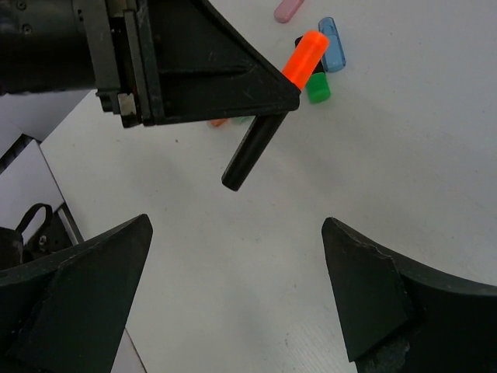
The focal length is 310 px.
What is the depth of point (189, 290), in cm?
36.8
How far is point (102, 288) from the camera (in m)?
0.103
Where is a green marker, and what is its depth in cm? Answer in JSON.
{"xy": [316, 87], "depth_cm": 36.9}
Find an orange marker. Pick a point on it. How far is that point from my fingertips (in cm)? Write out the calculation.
Where the fingertips would meet: at (235, 224), depth ~ 14.9 cm
Orange marker: at (304, 60), depth ~ 17.1 cm
Forward = object depth - fingertip depth = 17.1 - 14.9 = 2.2 cm
Right of the fingertips ~ 3.8 cm
Down from the fingertips ~ -9.0 cm
Total distance = sqrt(forward**2 + right**2 + down**2) = sqrt(2.2**2 + 3.8**2 + (-9.0)**2) = 10.0 cm
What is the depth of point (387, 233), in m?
0.305
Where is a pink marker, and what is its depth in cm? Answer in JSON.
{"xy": [282, 12], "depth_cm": 43.5}
